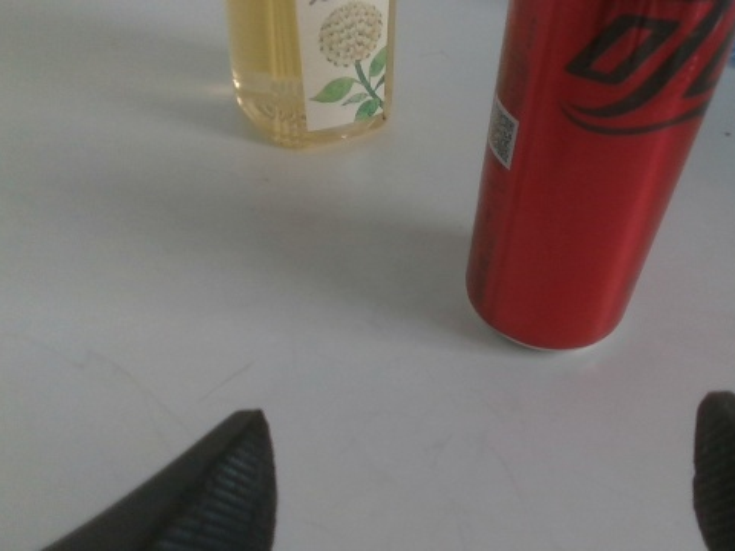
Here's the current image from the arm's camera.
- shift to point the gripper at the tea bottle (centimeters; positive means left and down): (6.6, -4.1)
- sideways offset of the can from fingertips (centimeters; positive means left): -3.1
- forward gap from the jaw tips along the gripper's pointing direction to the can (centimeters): 8.1
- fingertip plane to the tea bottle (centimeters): 19.9
